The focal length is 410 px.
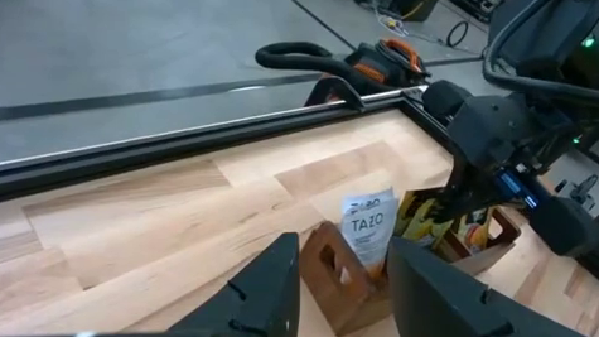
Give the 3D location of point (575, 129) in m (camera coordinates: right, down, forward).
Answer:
(0.205, -0.029, 0.295)

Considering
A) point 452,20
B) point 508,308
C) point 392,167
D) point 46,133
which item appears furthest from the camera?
point 452,20

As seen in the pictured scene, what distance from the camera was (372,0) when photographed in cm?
429.7

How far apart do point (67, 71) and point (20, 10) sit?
1.664ft

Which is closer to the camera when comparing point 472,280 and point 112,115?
point 472,280

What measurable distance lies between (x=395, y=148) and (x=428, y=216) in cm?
22.8

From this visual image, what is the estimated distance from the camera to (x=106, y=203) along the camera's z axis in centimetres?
34.2

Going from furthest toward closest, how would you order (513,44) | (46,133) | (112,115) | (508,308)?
(112,115), (46,133), (513,44), (508,308)

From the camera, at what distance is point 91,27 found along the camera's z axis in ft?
6.982

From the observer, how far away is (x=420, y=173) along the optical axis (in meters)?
0.573

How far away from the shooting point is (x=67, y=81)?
1.756 m

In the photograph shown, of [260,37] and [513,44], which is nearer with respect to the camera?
[513,44]

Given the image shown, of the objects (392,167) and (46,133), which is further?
(46,133)

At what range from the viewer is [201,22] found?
8.678ft

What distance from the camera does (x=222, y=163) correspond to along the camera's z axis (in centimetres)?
43.4

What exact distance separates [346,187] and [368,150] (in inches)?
4.05

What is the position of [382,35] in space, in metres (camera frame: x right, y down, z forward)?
(0.772, -1.221, 3.787)

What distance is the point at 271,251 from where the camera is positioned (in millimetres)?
93

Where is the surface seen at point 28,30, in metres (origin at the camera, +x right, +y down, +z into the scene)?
(-1.238, -0.627, 1.911)

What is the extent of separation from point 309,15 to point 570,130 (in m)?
3.419

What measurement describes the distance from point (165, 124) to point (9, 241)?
5.108ft

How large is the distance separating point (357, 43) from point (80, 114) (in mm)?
2360

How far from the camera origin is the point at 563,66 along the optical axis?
0.835 ft
